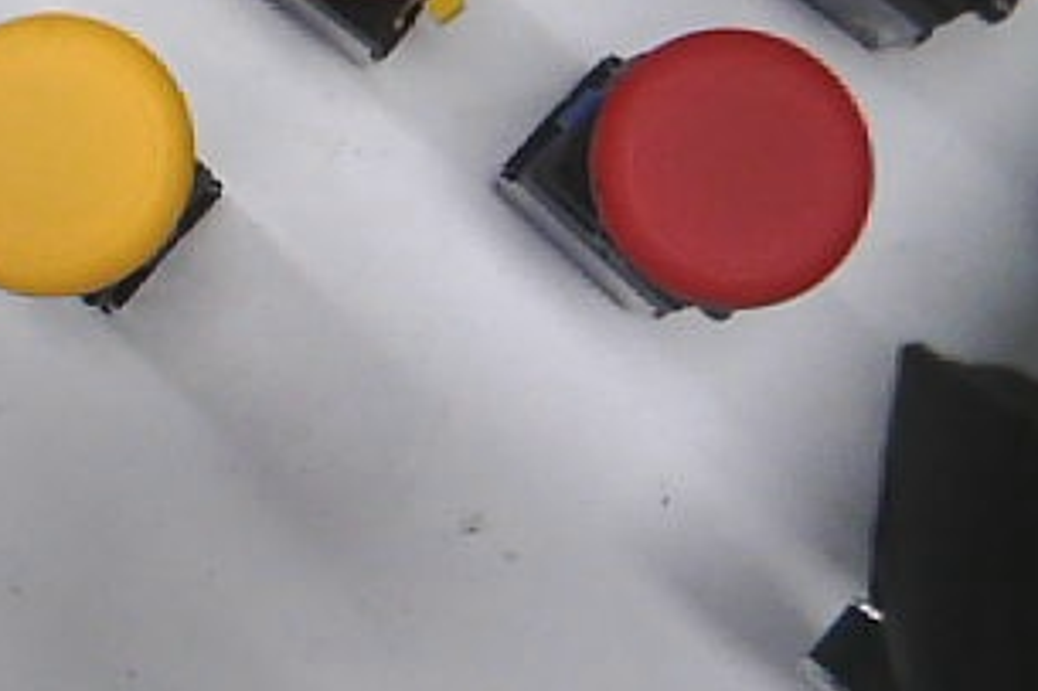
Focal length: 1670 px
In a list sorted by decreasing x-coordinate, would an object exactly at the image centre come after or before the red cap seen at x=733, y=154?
after
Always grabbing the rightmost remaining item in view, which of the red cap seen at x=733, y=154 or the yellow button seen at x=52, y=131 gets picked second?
the yellow button
